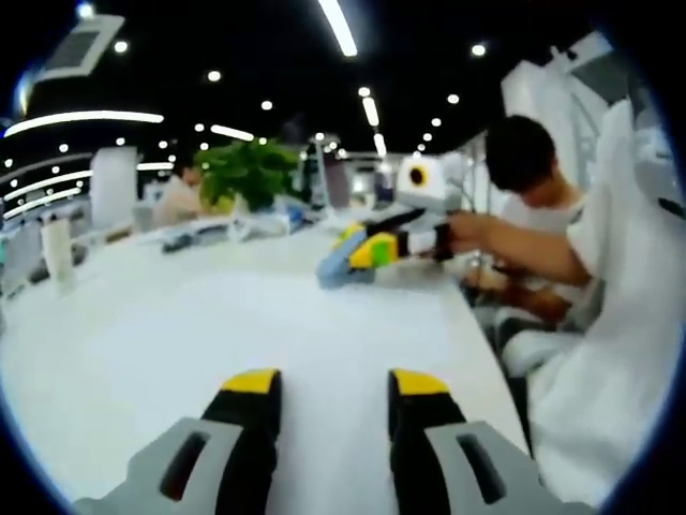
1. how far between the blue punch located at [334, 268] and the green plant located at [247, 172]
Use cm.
roughly 40.5 centimeters
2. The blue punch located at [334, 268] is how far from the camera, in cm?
22.2 centimeters, roughly.
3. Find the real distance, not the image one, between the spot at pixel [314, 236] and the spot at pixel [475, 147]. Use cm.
It comes to 538.8 centimeters.
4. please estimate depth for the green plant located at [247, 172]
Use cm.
47.7 centimeters.
